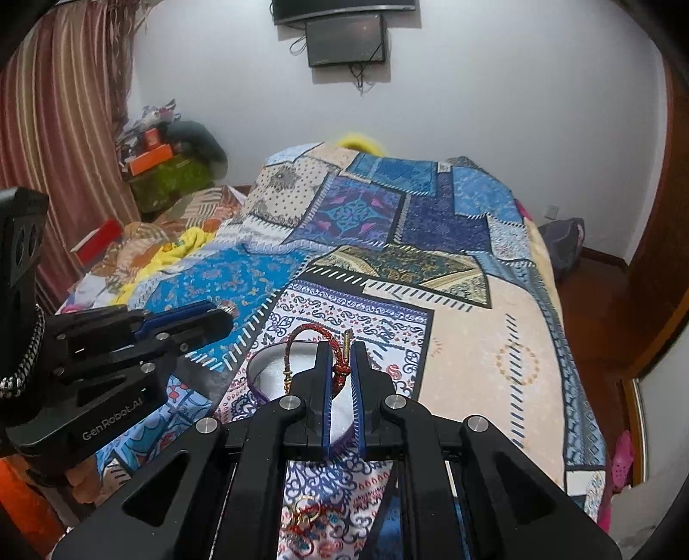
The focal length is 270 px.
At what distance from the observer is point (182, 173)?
139.1 cm

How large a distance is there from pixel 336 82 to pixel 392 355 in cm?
144.2

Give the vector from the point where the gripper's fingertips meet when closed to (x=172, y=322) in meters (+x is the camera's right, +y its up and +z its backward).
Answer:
(-0.095, 0.015, -0.003)

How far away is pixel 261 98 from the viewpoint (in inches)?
49.71

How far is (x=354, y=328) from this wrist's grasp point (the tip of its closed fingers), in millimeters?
151

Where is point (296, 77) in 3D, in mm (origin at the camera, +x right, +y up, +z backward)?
(-219, 1156, -1143)

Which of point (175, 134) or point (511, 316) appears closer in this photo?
point (511, 316)

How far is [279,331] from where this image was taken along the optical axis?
278mm

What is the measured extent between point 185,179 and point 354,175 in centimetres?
133.0

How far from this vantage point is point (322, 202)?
24.09 inches

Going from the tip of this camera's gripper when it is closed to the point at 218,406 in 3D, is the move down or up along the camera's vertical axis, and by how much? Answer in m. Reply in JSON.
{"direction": "down", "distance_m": 0.079}

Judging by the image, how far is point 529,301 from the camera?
0.995ft

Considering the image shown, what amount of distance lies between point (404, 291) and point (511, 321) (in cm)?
14.2

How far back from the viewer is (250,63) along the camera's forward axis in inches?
43.89

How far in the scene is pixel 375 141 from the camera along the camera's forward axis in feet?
4.265

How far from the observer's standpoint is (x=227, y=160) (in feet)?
5.288

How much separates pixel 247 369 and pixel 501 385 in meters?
0.237

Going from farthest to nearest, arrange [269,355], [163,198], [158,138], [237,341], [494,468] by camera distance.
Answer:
1. [163,198]
2. [158,138]
3. [237,341]
4. [269,355]
5. [494,468]

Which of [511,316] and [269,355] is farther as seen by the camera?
[511,316]

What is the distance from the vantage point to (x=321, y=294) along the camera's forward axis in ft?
1.014

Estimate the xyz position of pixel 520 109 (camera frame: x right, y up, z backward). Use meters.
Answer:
(0.954, 0.907, -0.898)

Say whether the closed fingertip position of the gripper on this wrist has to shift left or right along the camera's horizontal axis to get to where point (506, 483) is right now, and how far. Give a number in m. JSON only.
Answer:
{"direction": "right", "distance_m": 0.044}

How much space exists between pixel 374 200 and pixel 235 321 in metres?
0.435

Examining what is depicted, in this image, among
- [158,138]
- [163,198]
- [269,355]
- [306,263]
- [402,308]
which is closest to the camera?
[269,355]

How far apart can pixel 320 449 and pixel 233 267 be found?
0.373 meters

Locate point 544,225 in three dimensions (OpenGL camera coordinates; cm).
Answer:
(116.3, 33.2, -111.7)

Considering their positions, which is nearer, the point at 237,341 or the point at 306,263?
the point at 237,341
